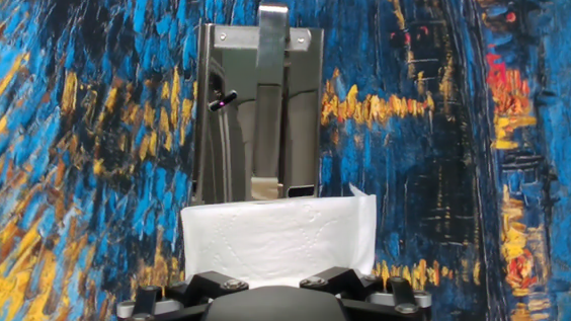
How far does the camera sit from point (x=508, y=257) in inches? A rough figure will do.
15 in
Estimate the camera's range to point (x=48, y=206). Answer in inches. A rough figure will do.
14 in
For the log: distance between point (x=176, y=35) and point (x=48, y=206) in inches? A rough figure will do.
7 in
Q: distance between point (x=406, y=168) and point (x=564, y=55) in inches? A rough figure will do.
7 in
How far is point (x=406, y=123) from point (x=570, y=295) in inches? A rough figure will do.
8 in
How far off is point (x=564, y=55) from whoever took this picture in inches? A rough figure will do.
16 in
Need depth of point (x=406, y=168) from the camera. Answer in inches. A rough figure will do.
15 in
